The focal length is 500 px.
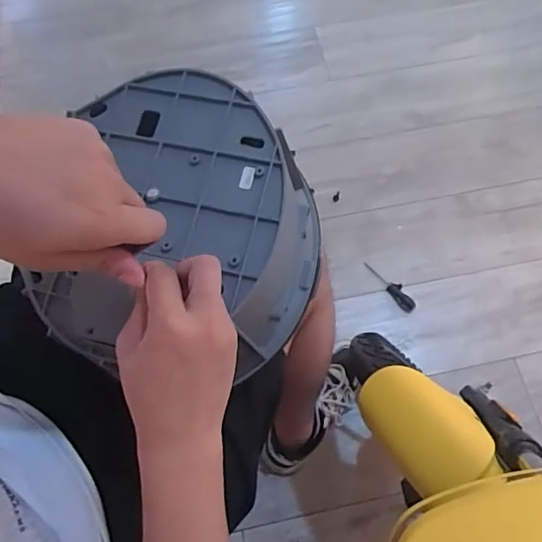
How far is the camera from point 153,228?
1.011 ft

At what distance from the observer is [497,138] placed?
1.218 meters

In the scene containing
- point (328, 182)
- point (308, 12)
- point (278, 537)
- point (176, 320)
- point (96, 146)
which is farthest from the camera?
point (308, 12)

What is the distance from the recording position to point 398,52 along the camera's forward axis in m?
1.325

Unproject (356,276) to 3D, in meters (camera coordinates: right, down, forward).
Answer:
(0.190, 0.011, 1.107)

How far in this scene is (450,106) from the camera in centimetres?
124.3

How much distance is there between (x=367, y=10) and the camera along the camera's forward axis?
4.480ft

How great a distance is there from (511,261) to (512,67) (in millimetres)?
549

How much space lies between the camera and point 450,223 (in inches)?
45.47

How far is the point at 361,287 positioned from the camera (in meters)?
1.097

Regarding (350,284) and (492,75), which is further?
(492,75)

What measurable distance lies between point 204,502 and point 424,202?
97.5 cm

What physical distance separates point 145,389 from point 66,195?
139 millimetres

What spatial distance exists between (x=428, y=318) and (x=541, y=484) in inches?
28.46

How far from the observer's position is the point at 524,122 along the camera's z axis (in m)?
1.236

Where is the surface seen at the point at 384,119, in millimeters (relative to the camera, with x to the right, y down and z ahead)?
(281, -375, 1229)

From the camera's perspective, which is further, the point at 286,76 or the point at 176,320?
the point at 286,76

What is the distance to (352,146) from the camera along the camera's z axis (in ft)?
3.974

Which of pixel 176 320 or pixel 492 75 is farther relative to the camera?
pixel 492 75

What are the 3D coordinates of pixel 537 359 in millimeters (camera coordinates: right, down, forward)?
(554, 185, 1035)

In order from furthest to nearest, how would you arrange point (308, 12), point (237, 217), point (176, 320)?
point (308, 12), point (237, 217), point (176, 320)

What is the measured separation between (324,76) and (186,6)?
1.464 ft

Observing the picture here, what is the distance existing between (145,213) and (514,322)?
97.5 centimetres
